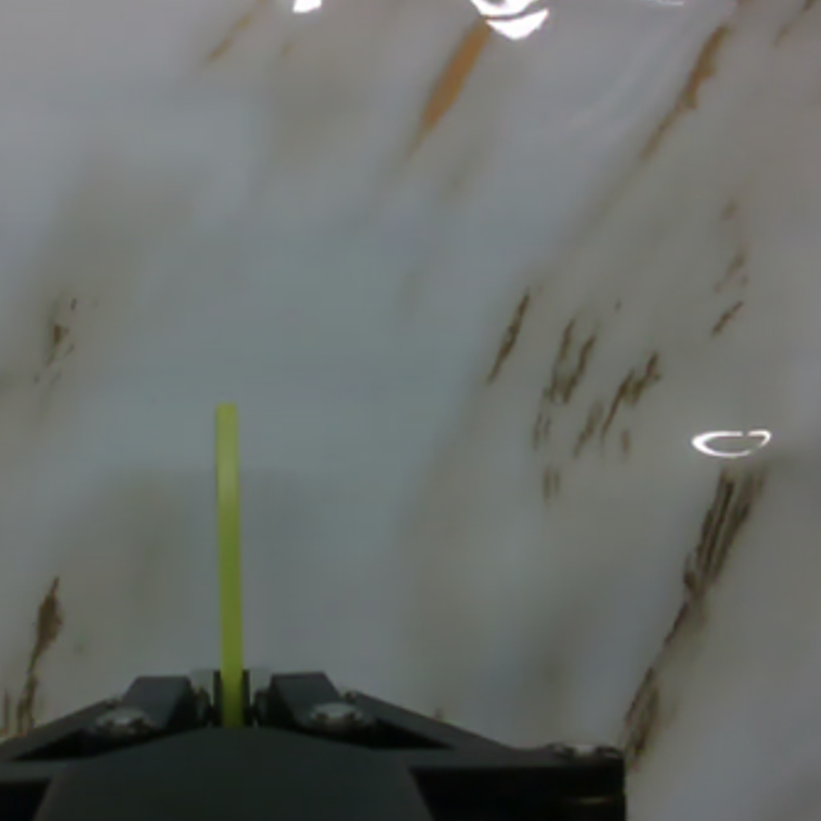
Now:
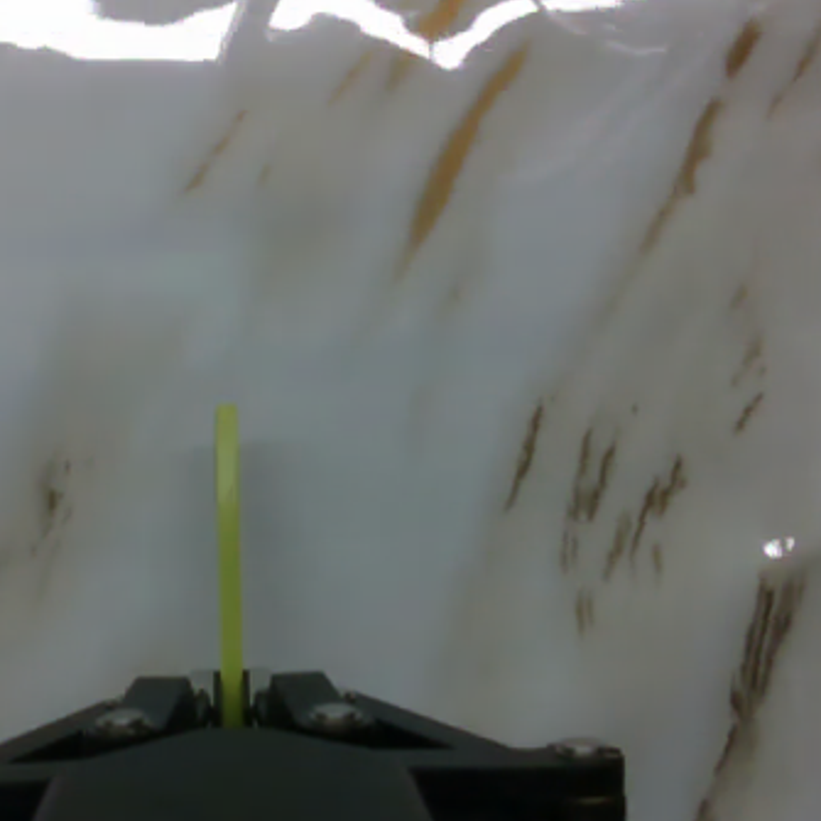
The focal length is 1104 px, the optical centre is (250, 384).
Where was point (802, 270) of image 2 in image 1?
[791, 191]
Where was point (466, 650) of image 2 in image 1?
[435, 511]
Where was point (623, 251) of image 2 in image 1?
[621, 157]
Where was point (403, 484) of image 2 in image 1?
[389, 352]
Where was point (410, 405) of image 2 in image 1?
[403, 281]
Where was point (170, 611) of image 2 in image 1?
[158, 447]
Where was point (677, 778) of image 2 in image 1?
[625, 649]
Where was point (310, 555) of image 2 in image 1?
[295, 409]
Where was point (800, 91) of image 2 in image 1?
[805, 23]
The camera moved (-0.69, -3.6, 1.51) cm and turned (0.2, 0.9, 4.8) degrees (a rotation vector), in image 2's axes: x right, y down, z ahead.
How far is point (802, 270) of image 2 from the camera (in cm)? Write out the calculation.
Match in image 1: (791, 191)
Lens distortion: small
With the camera's turn undone = (791, 191) rotated by (-0.2, -0.9, -4.8) degrees = (752, 153)
Shift in y = 153 - 270 = -117 px
Pixels from centre = 153 - 384 = -231 px
Depth = (focal length * move down - pixels from centre * move ahead) / shift = (1104 * (-3.6) - (-231) * 1.51) / (-117) = (-3974.4 - (-348.81)) / (-117) = -3625.59 / (-117) = 31.0 cm
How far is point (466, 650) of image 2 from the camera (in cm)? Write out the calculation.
Match in image 1: (435, 511)
Lens distortion: small
With the camera's turn undone = (435, 511) rotated by (-0.2, -0.9, -4.8) degrees = (427, 499)
Shift in y = 499 - 650 = -151 px
Pixels from centre = 499 - 384 = 115 px
Depth = (focal length * move down - pixels from centre * move ahead) / shift = (1104 * (-3.6) - 115 * 1.51) / (-151) = (-3974.4 - 173.65) / (-151) = -4148.05 / (-151) = 27.5 cm
